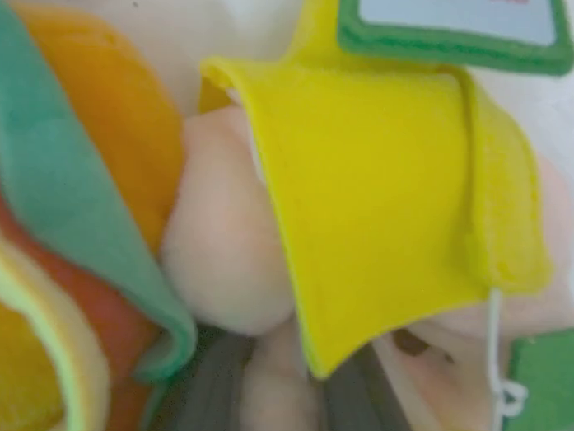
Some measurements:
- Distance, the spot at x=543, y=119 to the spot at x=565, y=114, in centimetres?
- 0.6 cm or so.
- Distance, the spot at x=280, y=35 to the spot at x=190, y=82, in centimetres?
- 2.5 cm or so.
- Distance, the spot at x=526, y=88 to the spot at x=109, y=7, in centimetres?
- 10.5 cm or so.
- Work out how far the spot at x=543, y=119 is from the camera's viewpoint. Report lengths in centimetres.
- The depth is 10.5 cm.
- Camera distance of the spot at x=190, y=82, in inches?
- 4.0 in.
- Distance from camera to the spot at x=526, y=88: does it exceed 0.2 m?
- No.
